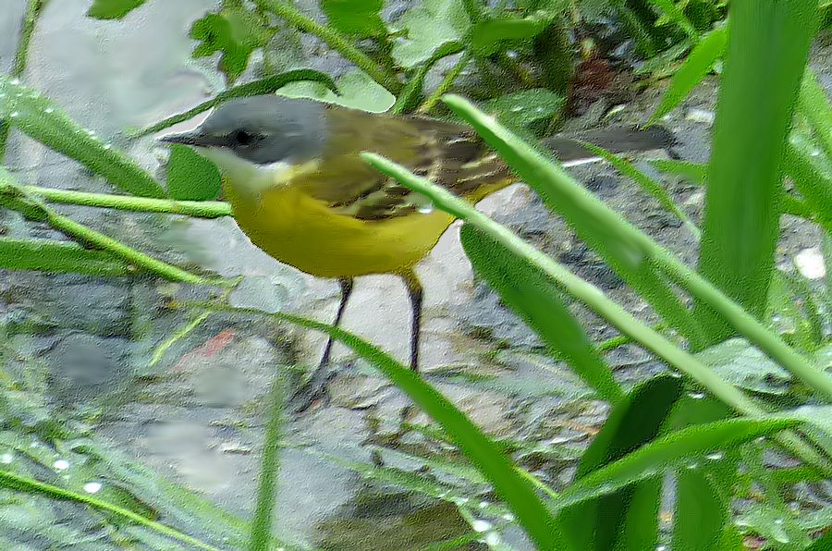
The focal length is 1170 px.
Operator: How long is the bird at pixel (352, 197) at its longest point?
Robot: 6.6 inches
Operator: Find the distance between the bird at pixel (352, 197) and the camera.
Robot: 14.9 inches
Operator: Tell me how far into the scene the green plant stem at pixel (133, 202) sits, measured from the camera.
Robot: 15.3 inches
